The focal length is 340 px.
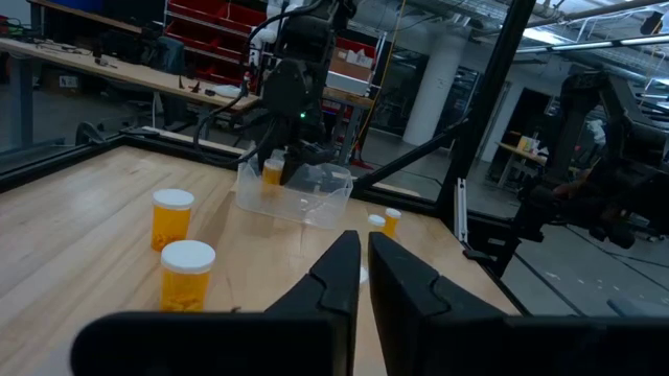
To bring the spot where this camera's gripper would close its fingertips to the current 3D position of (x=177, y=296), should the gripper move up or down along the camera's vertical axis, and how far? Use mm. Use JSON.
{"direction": "down", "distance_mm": 71}

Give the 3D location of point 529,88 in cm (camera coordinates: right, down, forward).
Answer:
(285.4, -154.6, 497.7)

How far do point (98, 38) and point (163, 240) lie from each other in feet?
9.969

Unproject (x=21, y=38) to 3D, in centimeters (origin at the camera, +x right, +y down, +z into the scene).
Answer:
(-208.4, -102.0, 222.0)

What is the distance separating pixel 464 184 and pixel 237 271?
1.923ft

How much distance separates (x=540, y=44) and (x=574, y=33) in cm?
41.0

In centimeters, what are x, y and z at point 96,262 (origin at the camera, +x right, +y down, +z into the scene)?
(-24.4, 7.2, 34.1)

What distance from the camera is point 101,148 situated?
61.5 centimetres

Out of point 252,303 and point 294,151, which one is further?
point 294,151

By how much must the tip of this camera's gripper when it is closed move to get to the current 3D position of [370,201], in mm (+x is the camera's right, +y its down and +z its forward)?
(68, 1, 683)

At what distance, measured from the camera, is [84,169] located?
530mm

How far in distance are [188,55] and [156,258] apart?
350.3cm

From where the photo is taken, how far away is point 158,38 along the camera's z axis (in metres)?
2.744

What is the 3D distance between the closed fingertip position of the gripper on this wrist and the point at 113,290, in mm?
308

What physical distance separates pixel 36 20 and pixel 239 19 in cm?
165.3

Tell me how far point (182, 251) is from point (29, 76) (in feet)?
9.686

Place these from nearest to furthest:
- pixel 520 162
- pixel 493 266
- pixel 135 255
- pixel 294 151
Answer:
1. pixel 135 255
2. pixel 294 151
3. pixel 493 266
4. pixel 520 162

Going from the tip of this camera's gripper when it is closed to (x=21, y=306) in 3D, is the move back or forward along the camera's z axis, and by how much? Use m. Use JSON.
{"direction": "forward", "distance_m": 0.161}

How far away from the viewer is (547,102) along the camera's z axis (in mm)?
4889

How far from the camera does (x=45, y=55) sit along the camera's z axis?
194.9cm

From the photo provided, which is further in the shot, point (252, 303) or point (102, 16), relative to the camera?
point (102, 16)

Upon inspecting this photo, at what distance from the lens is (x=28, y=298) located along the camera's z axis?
0.917 feet

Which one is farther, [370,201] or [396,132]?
[396,132]

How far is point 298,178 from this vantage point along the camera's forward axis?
623 mm

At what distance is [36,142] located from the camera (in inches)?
100.03

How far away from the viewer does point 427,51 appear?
4982 mm

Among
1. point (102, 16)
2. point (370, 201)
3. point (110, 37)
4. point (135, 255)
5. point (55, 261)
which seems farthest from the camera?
point (102, 16)
